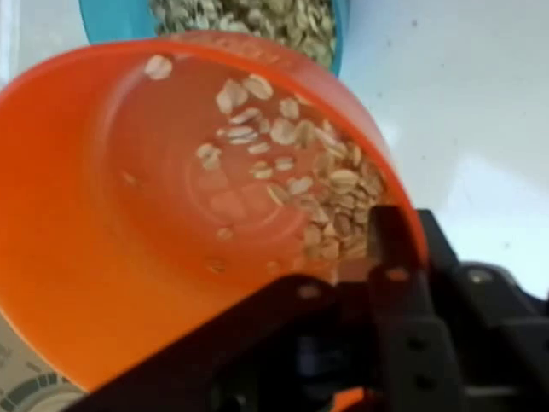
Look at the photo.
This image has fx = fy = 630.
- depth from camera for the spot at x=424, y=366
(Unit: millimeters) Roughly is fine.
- 93 mm
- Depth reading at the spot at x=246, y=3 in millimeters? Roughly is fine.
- 270 mm
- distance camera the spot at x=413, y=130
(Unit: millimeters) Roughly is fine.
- 288 mm
